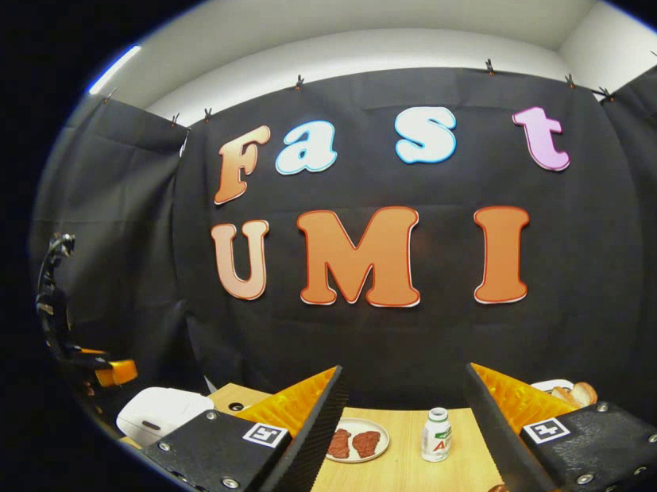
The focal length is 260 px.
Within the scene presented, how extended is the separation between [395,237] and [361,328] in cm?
31.8

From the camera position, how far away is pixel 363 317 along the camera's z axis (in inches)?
27.96

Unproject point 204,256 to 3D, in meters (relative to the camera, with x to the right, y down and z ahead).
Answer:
(-0.525, 0.042, 0.967)

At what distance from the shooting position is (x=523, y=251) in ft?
1.766

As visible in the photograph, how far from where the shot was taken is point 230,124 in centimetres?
96.4

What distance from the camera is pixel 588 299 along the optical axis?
43.3 cm

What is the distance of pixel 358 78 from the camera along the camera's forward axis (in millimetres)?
767

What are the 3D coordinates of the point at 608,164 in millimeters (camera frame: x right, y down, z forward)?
(883, -347, 398)

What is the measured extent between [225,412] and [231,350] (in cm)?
34.1

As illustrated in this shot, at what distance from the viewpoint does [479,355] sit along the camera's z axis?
569mm

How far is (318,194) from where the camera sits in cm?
77.7

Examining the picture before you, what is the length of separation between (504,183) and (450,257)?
11.57 inches

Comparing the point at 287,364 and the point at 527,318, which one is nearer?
the point at 527,318

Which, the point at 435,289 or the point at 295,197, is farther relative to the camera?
the point at 295,197

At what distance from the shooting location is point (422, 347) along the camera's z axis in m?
0.639

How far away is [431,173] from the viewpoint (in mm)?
649

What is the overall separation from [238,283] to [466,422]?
89.3cm

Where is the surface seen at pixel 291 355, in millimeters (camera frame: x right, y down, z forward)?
(-151, 423, 814)

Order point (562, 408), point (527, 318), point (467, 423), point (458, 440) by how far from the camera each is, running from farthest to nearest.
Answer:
point (527, 318) → point (467, 423) → point (458, 440) → point (562, 408)

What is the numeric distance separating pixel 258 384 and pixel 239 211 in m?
0.781

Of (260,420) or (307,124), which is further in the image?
(307,124)

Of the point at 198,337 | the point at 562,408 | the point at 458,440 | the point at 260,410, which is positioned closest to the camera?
the point at 562,408

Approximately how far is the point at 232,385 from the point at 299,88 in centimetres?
135.4
